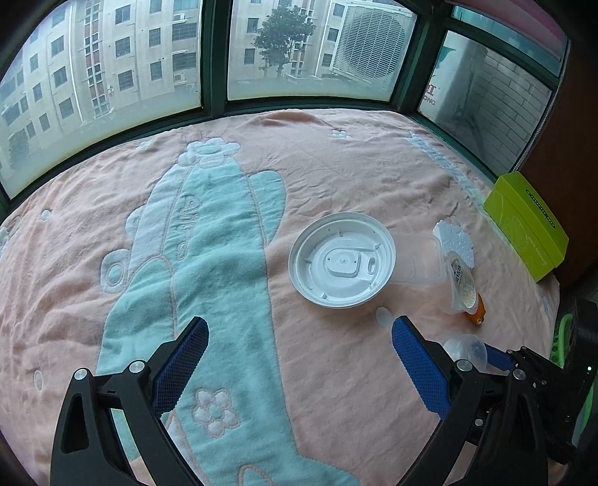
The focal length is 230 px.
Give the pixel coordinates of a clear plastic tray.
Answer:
(420, 258)

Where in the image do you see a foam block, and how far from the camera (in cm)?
(454, 245), 23.8 cm

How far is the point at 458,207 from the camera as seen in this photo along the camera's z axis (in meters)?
0.332

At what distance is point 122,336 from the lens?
15.1 centimetres

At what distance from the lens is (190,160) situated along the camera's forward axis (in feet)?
0.986

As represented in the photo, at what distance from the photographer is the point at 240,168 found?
299 mm

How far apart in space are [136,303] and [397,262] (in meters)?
0.270

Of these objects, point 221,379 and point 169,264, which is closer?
point 221,379

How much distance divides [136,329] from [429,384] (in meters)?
0.215

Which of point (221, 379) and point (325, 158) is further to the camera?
point (325, 158)

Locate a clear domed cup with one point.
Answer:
[465,347]

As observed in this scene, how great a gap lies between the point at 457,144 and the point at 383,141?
1.201 ft

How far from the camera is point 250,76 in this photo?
0.392 m

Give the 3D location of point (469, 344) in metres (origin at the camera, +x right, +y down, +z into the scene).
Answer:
(0.164, 0.087, 0.163)

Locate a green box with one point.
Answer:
(527, 231)

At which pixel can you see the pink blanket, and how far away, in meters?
[336, 157], 0.348 meters

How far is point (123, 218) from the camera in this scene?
22.3cm

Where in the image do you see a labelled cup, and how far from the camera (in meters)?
(462, 282), 0.195 meters

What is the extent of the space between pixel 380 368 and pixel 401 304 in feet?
0.231

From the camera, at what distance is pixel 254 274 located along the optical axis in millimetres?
208

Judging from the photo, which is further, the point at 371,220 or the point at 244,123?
the point at 244,123

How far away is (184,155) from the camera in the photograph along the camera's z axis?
0.306m

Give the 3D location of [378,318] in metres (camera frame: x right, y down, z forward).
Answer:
(0.075, 0.060, 0.200)
